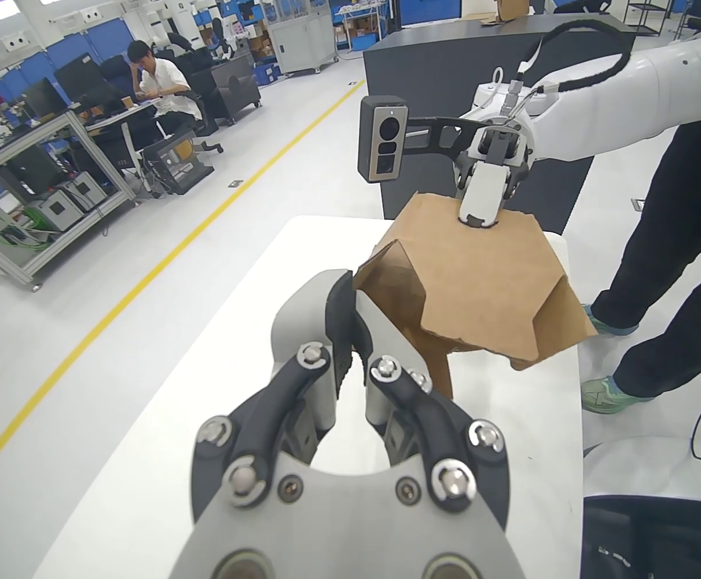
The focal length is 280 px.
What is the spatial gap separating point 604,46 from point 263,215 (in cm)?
191.6

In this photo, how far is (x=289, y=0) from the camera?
4671 mm

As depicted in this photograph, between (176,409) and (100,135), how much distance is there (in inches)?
129.07

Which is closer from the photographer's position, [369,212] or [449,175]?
[449,175]

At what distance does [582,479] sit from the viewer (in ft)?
0.88

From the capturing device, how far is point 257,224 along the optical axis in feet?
6.46

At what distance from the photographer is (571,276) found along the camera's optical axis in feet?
4.06

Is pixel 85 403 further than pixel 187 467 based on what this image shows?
Yes

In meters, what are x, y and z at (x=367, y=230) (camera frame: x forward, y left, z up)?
(0.615, -0.037, 0.130)

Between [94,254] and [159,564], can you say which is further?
[94,254]

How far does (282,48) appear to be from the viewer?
5.00 m

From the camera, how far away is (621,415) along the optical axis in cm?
84.4

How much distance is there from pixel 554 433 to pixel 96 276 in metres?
2.71

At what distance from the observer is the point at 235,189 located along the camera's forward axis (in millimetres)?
2435

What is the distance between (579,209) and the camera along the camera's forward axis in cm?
149.8

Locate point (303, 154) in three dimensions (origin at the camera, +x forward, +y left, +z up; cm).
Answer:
(265.4, 45.0, 129.5)

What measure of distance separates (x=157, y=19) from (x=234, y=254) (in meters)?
3.57

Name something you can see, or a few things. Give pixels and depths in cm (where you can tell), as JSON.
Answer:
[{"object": "carton", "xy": [485, 275]}, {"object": "table", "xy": [231, 334], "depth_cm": 50.2}]
